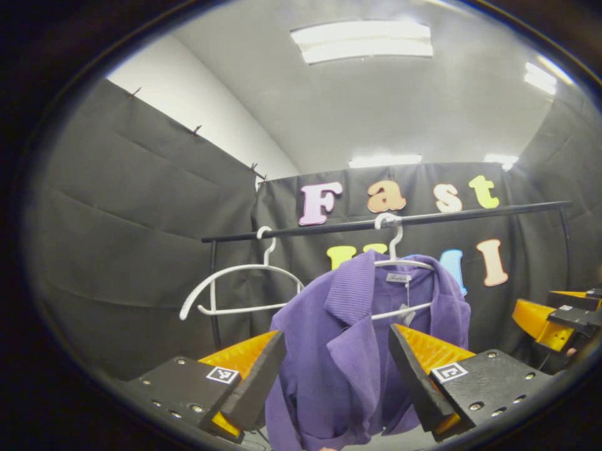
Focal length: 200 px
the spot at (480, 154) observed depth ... 1.9 meters
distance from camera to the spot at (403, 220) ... 0.3 meters
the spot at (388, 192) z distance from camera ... 1.1 meters
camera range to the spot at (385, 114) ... 2.0 meters
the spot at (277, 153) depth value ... 2.6 meters
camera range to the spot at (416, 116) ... 1.8 meters
